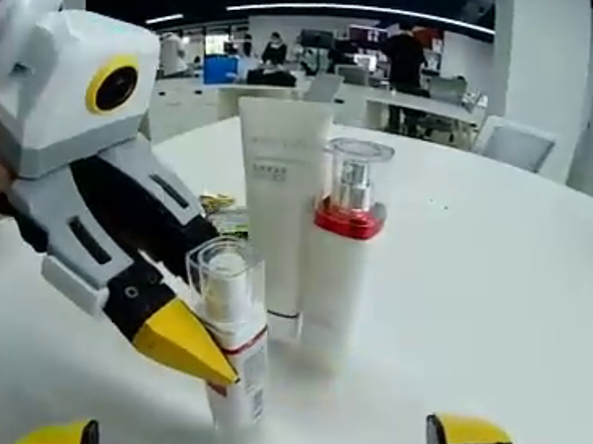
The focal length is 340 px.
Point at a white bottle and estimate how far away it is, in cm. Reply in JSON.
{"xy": [344, 234], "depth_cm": 18.8}
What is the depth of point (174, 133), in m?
2.801
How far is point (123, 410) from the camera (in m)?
0.223
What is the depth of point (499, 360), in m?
0.253
